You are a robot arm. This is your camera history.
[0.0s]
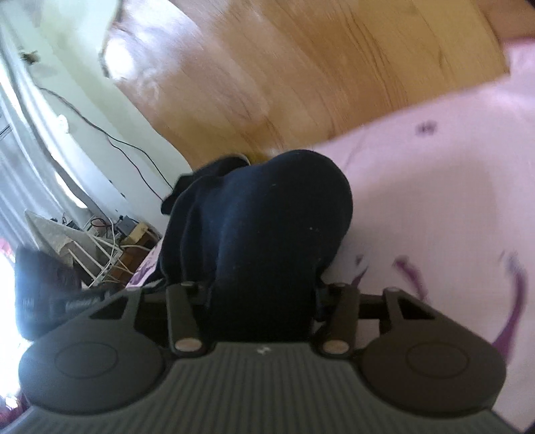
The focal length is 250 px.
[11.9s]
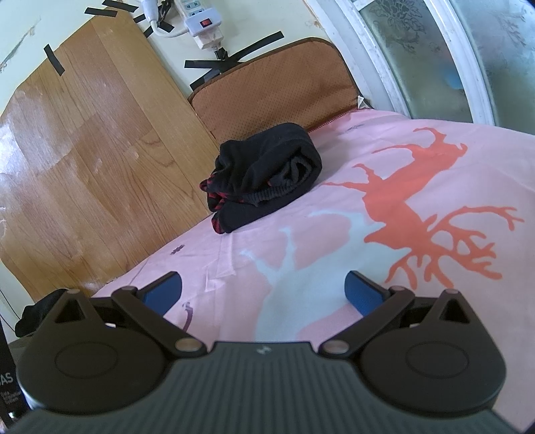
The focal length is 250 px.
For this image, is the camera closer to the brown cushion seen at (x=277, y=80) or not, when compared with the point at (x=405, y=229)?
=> no
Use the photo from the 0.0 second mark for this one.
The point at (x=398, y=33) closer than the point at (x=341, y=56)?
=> yes
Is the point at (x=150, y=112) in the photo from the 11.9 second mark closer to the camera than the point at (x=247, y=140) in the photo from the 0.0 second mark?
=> yes
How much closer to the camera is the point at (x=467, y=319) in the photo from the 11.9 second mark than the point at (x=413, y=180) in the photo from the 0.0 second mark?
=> 0.151m
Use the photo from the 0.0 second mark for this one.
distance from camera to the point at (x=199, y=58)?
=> 0.388m
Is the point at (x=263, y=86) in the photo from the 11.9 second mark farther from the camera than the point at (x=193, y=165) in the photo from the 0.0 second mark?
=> no
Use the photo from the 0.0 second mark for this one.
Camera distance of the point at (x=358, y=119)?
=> 0.365m
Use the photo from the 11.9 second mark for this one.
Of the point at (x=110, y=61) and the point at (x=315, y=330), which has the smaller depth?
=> the point at (x=315, y=330)
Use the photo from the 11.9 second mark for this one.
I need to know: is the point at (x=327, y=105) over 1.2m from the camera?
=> no
